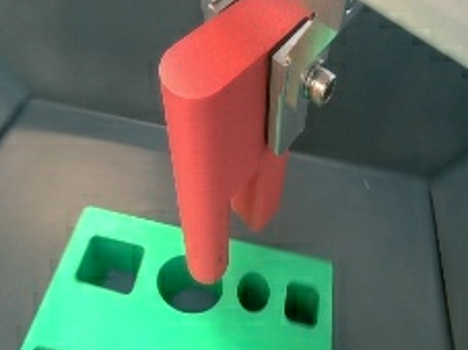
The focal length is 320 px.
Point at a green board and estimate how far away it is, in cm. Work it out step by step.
Location: (114, 326)
Opposite edges: (34, 324), (330, 324)
Apparent size = 330 − 34 = 296 px
Physical size ≈ 23.4 cm
Distance = focal length × physical size / apparent size = 320 × 23.4 / 296 = 25.3 cm
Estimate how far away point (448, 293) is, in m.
0.308
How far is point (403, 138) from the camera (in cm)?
36.7
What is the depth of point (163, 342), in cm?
24.5
